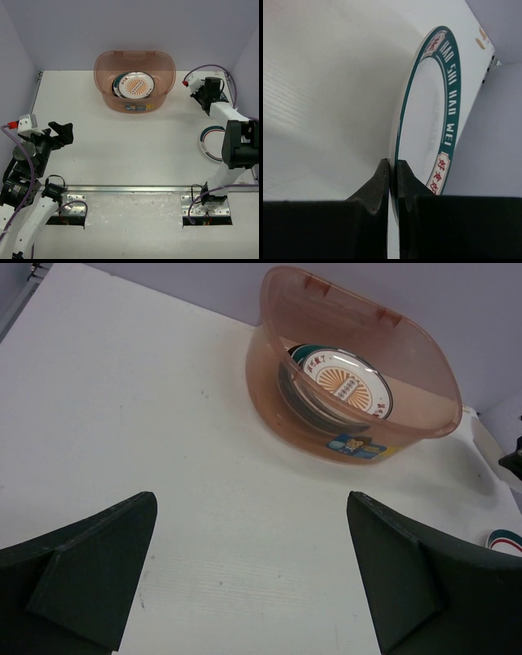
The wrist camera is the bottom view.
distance between the bin at 273,394 and the sunburst plate at 350,385 = 18.4 cm
estimated 3D distance, point 351,338 to point 455,308 = 21.6 cm
the sunburst plate at 350,385 z-depth = 63.1 cm
range to the bin at 273,394 = 53.9 cm
